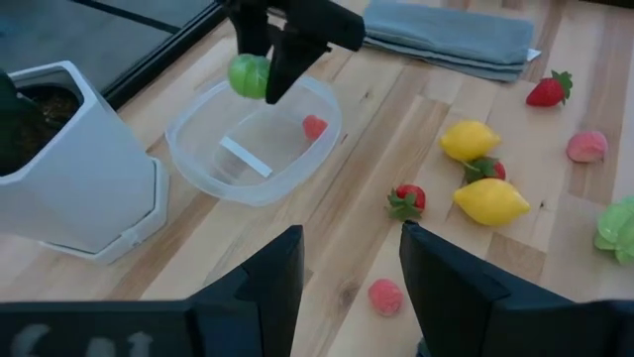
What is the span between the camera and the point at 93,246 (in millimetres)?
293

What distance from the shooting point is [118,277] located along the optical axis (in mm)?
311

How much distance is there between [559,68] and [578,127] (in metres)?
0.10

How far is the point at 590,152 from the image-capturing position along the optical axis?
32.2 centimetres

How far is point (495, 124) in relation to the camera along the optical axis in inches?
14.71

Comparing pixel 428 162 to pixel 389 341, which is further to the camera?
pixel 428 162

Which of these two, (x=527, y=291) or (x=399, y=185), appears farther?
(x=399, y=185)

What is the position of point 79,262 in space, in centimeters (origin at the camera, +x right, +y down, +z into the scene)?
(-24.5, 8.2, 32.3)

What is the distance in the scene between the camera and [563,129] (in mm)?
361

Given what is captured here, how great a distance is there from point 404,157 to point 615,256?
207mm

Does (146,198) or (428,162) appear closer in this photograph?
(146,198)

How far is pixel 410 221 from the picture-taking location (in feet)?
1.03

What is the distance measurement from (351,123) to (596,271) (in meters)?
0.28

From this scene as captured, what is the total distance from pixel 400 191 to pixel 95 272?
311mm

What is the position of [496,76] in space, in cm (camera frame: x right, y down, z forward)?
(22.7, -13.5, 40.9)

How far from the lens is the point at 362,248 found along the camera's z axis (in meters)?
0.31

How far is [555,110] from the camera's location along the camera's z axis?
0.38 metres
